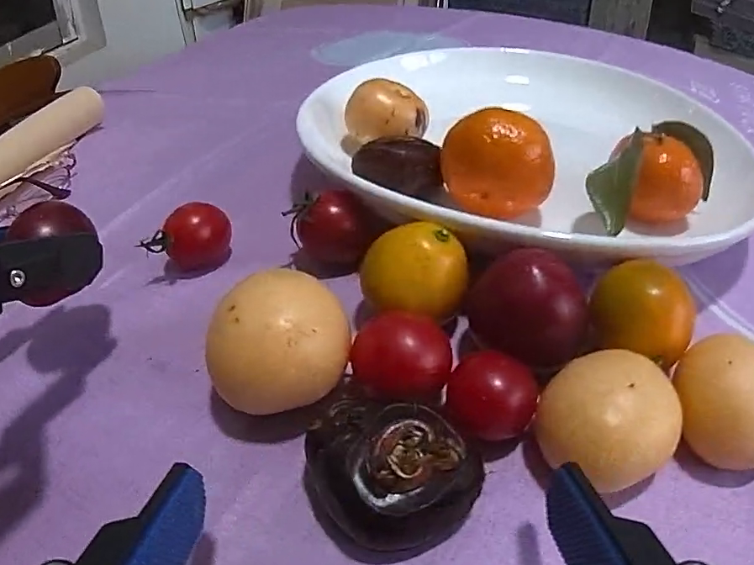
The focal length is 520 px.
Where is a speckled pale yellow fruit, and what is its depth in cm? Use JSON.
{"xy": [276, 346], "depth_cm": 14.2}
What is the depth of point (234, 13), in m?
1.410
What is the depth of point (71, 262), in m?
0.147
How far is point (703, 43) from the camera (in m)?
0.929
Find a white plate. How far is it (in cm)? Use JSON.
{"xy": [589, 103], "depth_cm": 30.8}
